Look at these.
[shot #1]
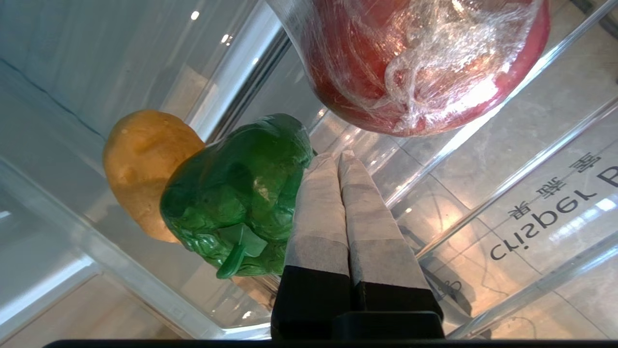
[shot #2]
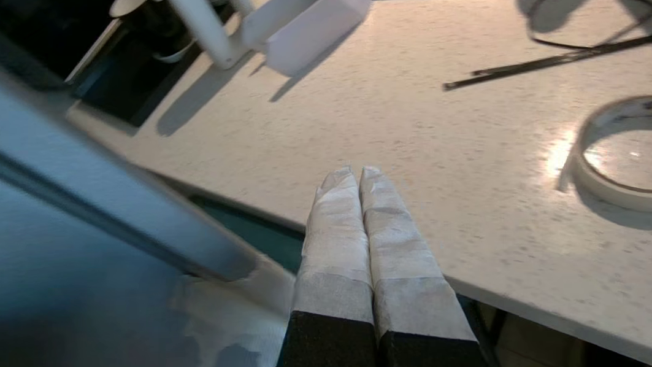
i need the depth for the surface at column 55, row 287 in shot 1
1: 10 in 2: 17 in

1

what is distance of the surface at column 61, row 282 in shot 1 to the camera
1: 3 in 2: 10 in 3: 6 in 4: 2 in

2

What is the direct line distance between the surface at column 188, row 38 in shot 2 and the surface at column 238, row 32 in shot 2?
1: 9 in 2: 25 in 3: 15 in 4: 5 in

4

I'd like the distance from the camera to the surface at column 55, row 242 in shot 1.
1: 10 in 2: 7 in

1

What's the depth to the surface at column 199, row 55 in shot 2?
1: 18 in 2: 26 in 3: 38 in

2

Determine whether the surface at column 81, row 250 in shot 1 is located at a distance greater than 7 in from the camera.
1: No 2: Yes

2

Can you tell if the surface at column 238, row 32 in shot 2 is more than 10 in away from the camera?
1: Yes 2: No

1

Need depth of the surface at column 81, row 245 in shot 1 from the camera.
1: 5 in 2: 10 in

2

